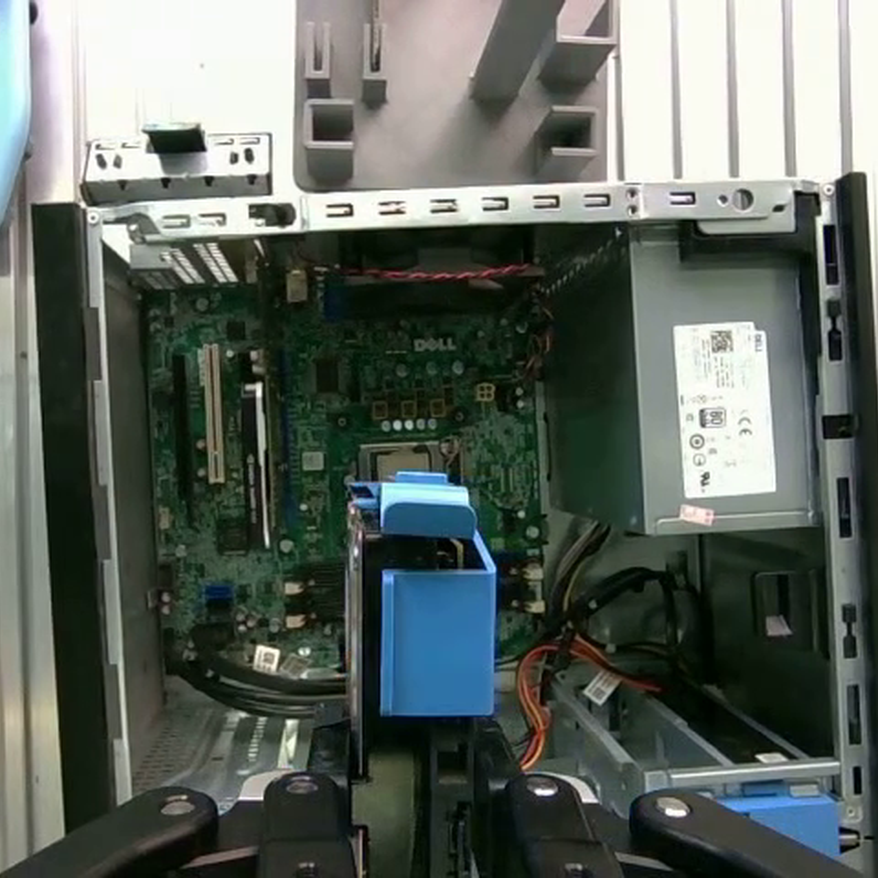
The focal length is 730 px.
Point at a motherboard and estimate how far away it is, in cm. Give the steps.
Pixel: (299, 385)
Endpoints: (154, 479), (537, 456)
Size in the image = √((537 - 154)² + (479 - 456)²) = 384 px
Real size ≈ 24.3 cm
Depth = focal length × real size / size in the image = 730 × 24.3 / 384 = 46.2 cm
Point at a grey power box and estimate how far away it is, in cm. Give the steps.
Pixel: (681, 401)
Endpoints: (672, 228), (686, 531)
Size in the image = √((686 - 672)² + (531 - 228)²) = 303 px
Real size ≈ 13.6 cm
Depth = focal length × real size / size in the image = 730 × 13.6 / 303 = 32.8 cm
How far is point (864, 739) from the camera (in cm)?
31.5
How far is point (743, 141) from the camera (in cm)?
48.7
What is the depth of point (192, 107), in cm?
47.4
